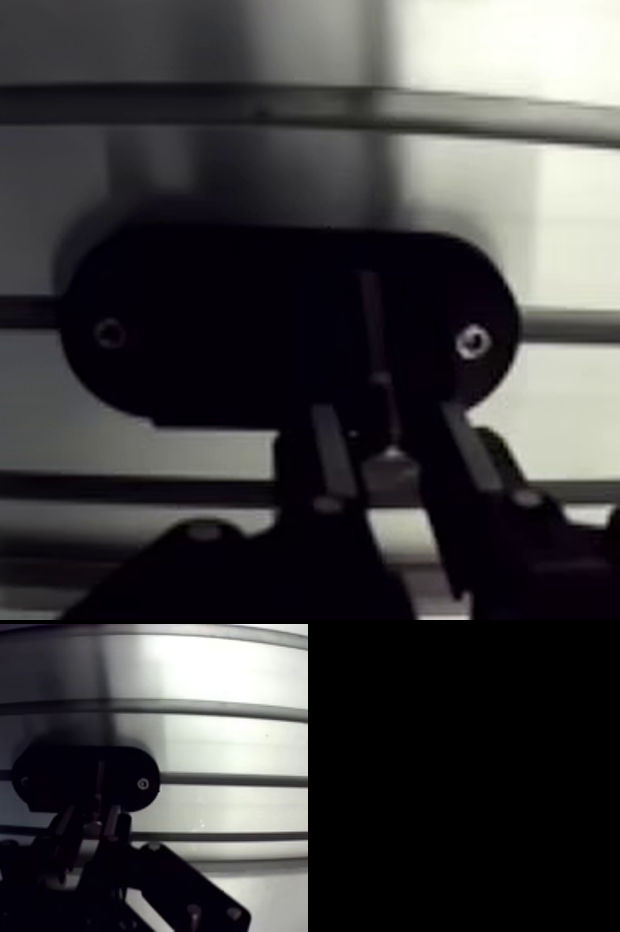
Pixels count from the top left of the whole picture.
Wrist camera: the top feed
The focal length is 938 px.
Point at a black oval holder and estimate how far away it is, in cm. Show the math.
Pixel: (190, 334)
Opposite edges: (58, 322), (518, 334)
Span in the image = √((518 − 58)² + (334 − 322)²) = 460 px
Real span ≈ 10.4 cm
Depth = focal length × real span / span in the image = 938 × 10.4 / 460 = 21.2 cm
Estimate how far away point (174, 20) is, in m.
0.184
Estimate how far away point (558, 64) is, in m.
0.186
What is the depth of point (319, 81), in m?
0.190
